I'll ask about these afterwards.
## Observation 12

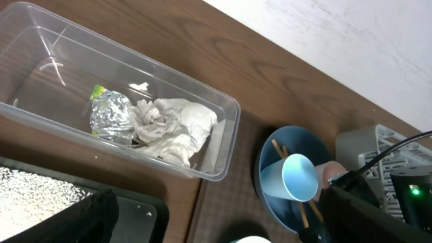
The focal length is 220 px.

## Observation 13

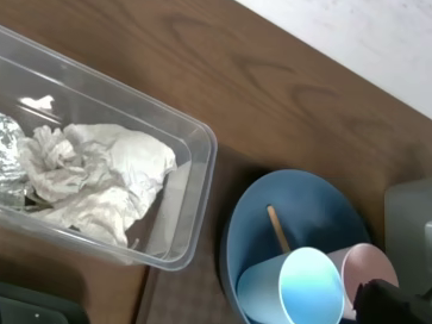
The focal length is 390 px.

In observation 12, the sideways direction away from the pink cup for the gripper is left.
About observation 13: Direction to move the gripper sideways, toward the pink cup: right.
